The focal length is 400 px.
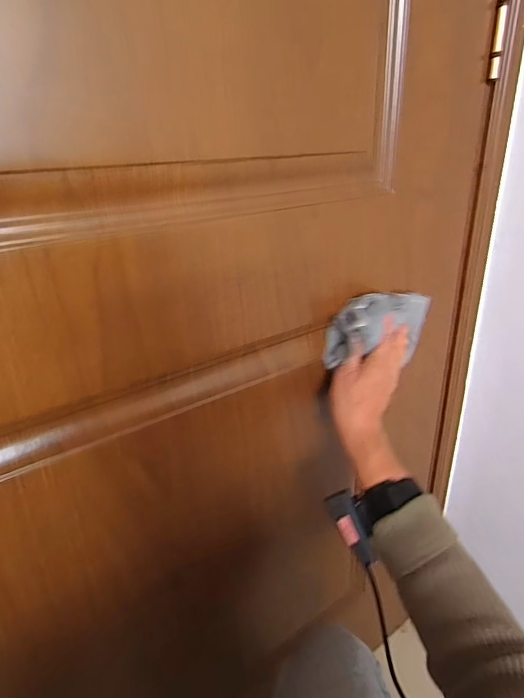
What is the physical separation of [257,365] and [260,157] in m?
0.213

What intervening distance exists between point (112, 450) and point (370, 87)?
1.423ft

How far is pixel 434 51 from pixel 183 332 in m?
0.406

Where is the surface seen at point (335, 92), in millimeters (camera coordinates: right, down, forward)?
(69, -244, 357)

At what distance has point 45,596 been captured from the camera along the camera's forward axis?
0.401 meters

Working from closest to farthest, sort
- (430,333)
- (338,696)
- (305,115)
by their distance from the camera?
(305,115) → (338,696) → (430,333)

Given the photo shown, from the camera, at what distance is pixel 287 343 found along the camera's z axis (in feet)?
1.489

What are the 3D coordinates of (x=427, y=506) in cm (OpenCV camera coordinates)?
(15.9, 14.8, 39.7)

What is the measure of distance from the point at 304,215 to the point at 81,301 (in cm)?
22.4

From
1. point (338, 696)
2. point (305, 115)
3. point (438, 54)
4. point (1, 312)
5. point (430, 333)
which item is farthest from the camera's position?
point (430, 333)

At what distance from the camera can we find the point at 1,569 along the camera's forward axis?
367 mm

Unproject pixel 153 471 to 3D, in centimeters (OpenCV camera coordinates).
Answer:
(-10.8, 12.0, 41.5)

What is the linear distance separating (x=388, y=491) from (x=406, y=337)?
21.3cm

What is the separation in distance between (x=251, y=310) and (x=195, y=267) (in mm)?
76

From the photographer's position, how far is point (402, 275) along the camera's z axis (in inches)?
20.32

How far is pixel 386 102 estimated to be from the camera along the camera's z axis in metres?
0.401

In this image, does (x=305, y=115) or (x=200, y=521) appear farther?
(x=200, y=521)

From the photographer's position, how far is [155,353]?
0.365 meters

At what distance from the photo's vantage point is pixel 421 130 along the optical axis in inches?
17.18

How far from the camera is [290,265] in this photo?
1.343 ft

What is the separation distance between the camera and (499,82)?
1.511ft

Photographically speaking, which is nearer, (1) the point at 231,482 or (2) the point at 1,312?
(2) the point at 1,312

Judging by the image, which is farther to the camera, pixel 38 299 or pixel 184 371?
pixel 184 371
